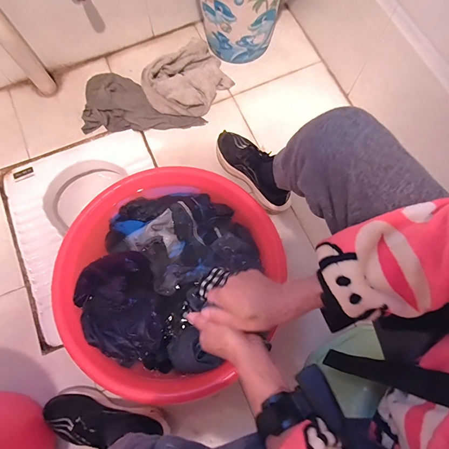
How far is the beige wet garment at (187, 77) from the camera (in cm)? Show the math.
Edge pixels: (150, 104), (220, 61)
Physical span ≈ 24.6 cm
Span in the image = √((220 − 150)² + (104 − 61)²) = 82 px
Focal length ≈ 310 px
Depth = focal length × physical span / span in the image = 310 × 24.6 / 82 = 93.0 cm
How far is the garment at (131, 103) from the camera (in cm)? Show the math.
Edge pixels: (81, 128), (207, 121)
Physical span ≈ 37.6 cm
Span in the image = √((207 − 81)² + (128 − 121)²) = 126 px
Depth = focal length × physical span / span in the image = 310 × 37.6 / 126 = 92.5 cm
